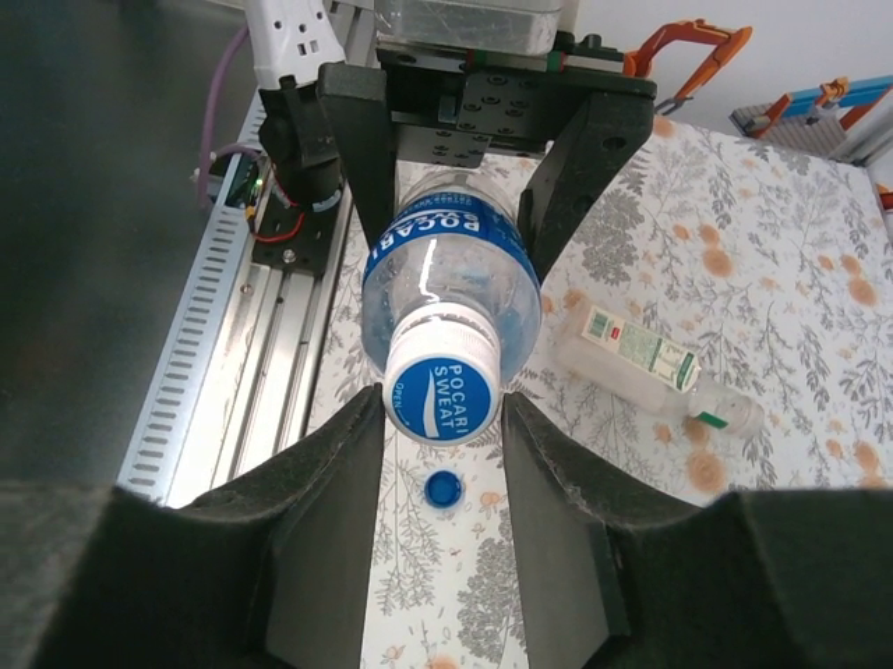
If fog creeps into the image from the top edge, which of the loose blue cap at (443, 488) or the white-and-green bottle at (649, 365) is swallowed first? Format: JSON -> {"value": "the white-and-green bottle"}
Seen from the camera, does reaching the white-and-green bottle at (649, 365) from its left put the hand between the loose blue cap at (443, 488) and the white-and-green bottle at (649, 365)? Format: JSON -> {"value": "yes"}
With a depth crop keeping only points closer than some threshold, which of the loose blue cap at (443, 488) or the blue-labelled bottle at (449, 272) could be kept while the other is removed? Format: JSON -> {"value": "the blue-labelled bottle"}
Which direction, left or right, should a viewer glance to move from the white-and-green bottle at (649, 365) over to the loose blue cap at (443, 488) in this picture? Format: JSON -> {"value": "left"}
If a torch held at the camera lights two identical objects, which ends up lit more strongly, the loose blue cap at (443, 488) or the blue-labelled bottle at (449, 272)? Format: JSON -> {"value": "the blue-labelled bottle"}
